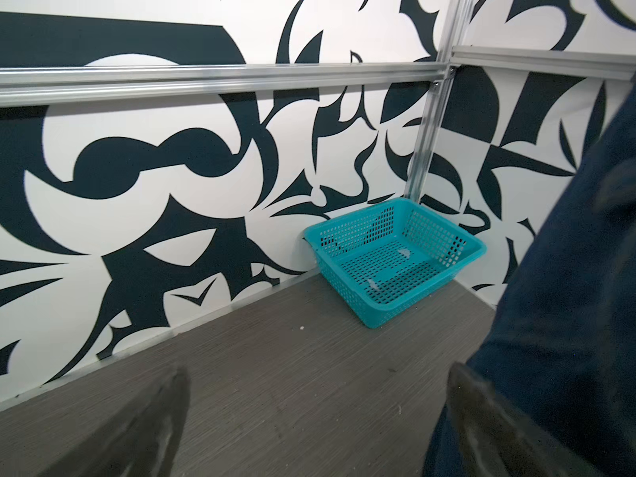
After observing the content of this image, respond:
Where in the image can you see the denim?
[604, 289]

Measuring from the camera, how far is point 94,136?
338 millimetres

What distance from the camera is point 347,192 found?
0.67 meters

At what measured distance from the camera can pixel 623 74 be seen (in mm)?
389

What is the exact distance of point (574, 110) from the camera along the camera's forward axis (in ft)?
1.51

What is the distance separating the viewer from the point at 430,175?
738 mm

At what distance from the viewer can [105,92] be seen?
304 mm

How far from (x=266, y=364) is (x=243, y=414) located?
0.266 ft

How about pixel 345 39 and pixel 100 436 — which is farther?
pixel 345 39

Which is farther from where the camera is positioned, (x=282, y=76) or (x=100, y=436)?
(x=282, y=76)

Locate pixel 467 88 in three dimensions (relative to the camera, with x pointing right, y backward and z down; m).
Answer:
(0.336, -0.600, -0.317)

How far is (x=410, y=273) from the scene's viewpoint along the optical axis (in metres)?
0.69

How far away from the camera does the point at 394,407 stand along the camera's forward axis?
17.41 inches

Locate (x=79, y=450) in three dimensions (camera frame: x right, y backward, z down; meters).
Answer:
(-0.054, -0.060, 0.045)

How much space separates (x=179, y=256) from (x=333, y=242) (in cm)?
35.8

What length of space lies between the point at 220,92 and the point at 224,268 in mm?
316

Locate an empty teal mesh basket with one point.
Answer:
(410, 303)

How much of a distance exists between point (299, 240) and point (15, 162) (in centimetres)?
47.4

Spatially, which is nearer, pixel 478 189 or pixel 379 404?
pixel 379 404
